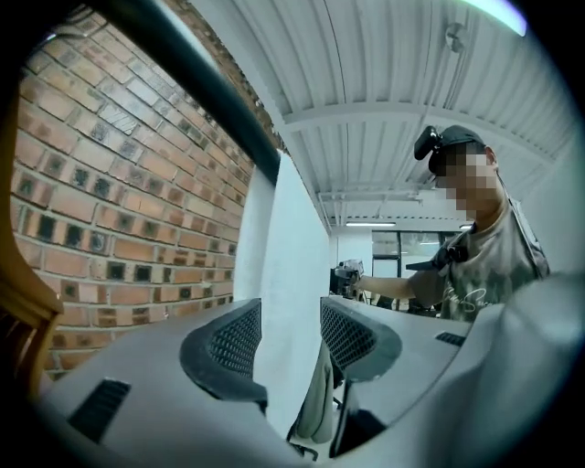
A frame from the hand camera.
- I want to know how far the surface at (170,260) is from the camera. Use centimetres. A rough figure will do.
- Approximately 33 cm
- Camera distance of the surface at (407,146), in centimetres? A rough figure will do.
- Approximately 127 cm
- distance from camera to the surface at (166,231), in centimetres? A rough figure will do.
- Approximately 32 cm
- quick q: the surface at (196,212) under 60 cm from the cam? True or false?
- True
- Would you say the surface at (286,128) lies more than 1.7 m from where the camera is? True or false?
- False
